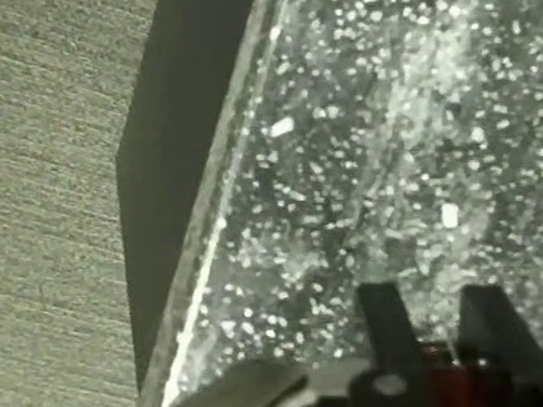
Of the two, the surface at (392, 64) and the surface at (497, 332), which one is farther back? The surface at (392, 64), it's more distant.
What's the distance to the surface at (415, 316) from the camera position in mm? That's 225 mm.
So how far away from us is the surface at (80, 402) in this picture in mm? I'd say 1050 mm.
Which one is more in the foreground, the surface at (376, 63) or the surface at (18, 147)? The surface at (376, 63) sits closer.
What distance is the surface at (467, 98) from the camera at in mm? It's roughly 217 mm from the lens.
